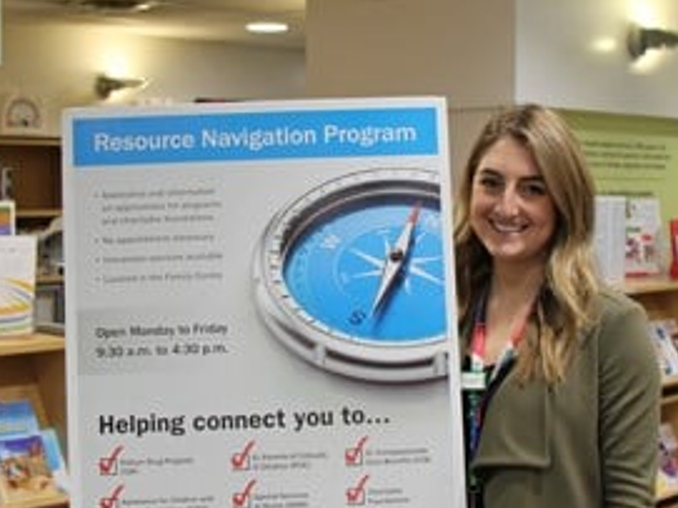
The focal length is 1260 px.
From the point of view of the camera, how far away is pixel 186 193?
6.59ft

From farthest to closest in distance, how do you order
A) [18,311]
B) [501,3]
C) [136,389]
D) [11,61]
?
[11,61] → [501,3] → [18,311] → [136,389]

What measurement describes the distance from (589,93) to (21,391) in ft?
10.4

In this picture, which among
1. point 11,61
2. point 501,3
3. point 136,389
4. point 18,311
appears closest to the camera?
point 136,389

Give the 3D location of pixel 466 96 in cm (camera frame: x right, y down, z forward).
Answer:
(52, -65, 517)

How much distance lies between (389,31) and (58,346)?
9.76 feet

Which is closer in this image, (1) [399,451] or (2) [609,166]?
(1) [399,451]

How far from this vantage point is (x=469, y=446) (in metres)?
2.06

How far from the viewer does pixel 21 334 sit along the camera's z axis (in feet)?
9.85

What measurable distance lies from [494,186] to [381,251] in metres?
0.24

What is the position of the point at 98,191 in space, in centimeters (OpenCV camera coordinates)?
(-39, -10, 203)

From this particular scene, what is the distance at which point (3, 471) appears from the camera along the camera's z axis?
9.56ft

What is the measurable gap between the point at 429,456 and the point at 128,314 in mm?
526

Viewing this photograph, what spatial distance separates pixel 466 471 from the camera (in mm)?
2059

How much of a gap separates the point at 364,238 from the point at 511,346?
0.31 metres

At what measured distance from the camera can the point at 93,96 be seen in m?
8.18

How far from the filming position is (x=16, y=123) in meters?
7.62

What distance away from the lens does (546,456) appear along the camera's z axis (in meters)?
1.96

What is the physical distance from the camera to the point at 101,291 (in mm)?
1999

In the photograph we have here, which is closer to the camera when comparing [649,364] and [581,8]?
[649,364]

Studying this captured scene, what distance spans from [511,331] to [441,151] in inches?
13.1

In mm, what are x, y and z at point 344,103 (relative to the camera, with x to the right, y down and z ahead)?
(8, -243, 2035)

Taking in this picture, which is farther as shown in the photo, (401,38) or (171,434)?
(401,38)
